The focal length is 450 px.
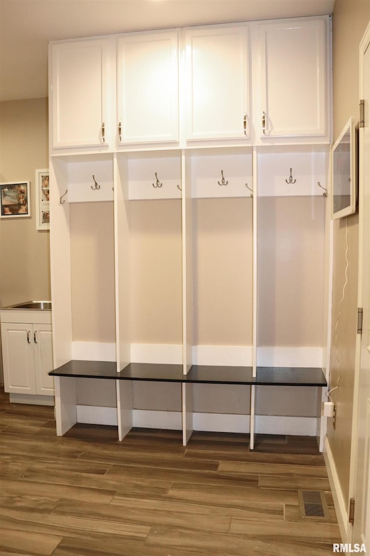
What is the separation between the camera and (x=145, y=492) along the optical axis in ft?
8.59

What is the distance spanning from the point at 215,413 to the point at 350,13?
8.80 feet

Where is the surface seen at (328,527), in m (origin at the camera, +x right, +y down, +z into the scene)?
(0.72, 1.26, 2.27)

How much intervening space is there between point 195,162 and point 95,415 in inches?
83.9

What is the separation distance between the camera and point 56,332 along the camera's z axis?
3.34 metres

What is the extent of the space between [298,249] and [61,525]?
7.40ft

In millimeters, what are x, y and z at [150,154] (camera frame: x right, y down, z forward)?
(-248, -877, 3188)

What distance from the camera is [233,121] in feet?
9.61

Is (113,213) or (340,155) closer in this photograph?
(340,155)

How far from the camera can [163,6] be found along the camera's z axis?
8.93 ft

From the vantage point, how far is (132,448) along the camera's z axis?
10.4 ft

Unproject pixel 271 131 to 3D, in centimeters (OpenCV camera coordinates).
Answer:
(56, -95, 291)

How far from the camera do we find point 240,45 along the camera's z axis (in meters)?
2.90

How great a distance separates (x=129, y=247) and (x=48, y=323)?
3.55 ft

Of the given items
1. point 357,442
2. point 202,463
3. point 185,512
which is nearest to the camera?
point 357,442

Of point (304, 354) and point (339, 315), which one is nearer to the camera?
point (339, 315)

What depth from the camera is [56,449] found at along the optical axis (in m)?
3.18

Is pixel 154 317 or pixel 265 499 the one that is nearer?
pixel 265 499

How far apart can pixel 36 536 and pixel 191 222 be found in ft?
6.97

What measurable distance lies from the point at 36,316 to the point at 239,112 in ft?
7.82

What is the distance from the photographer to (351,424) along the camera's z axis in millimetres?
2104

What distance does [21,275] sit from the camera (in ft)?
14.3

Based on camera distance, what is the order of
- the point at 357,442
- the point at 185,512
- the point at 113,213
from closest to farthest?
the point at 357,442 < the point at 185,512 < the point at 113,213
